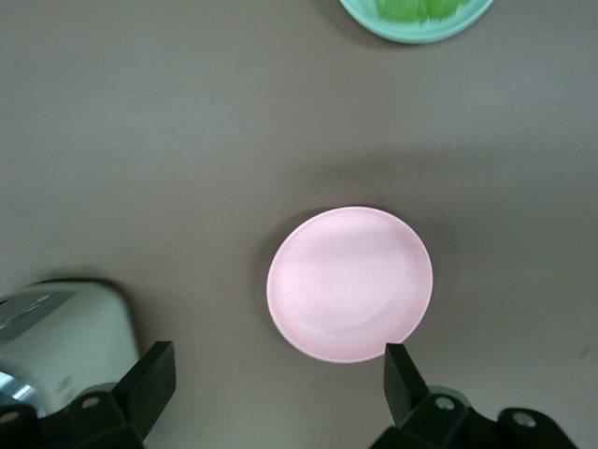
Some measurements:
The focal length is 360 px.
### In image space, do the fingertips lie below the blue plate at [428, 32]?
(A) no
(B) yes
B

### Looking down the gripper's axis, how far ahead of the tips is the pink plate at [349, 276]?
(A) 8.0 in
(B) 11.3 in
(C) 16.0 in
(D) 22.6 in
B

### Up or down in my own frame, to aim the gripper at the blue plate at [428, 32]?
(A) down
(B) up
B

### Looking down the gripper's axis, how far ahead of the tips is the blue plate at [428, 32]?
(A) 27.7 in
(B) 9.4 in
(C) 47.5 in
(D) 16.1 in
B

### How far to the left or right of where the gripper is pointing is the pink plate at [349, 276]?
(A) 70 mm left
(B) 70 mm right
B

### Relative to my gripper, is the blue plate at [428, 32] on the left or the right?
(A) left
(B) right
B

